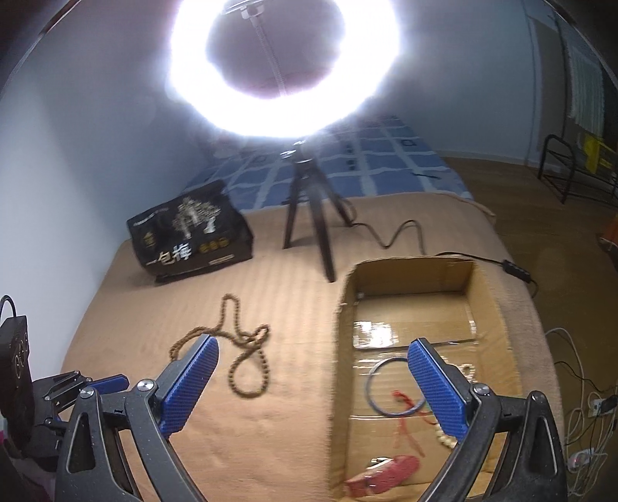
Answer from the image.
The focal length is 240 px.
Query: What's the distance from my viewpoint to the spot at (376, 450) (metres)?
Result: approx. 0.180 metres
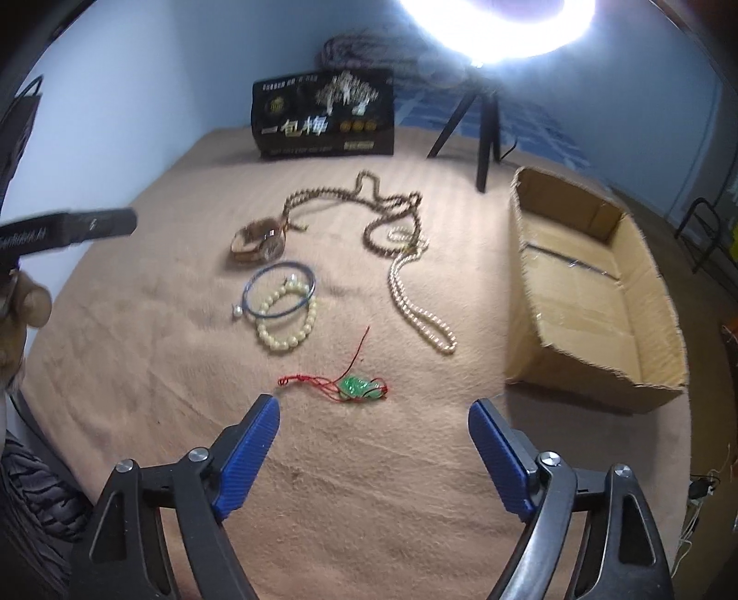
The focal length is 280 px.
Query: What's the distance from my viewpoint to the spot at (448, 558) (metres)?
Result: approx. 0.131 metres
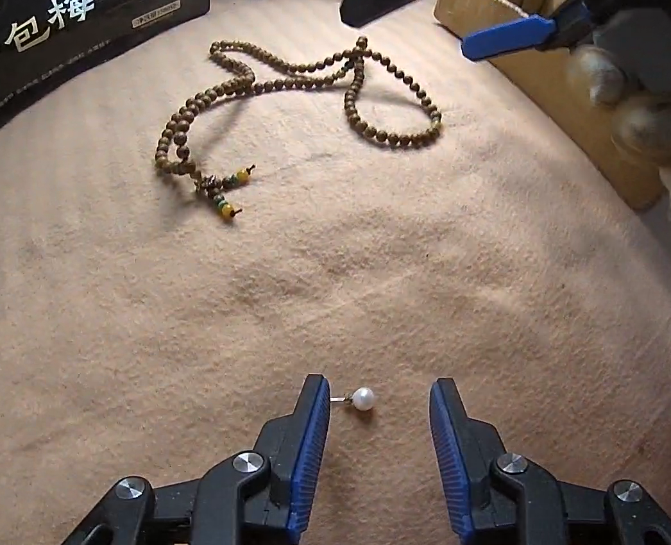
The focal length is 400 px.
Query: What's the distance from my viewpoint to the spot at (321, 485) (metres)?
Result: approx. 0.130 metres
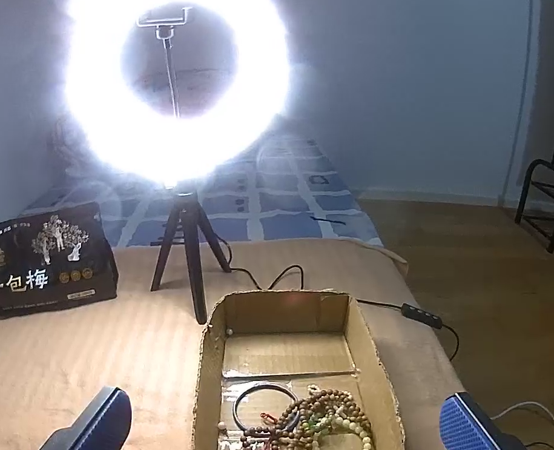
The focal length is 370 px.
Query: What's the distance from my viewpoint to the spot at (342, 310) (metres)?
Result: approx. 0.464 metres
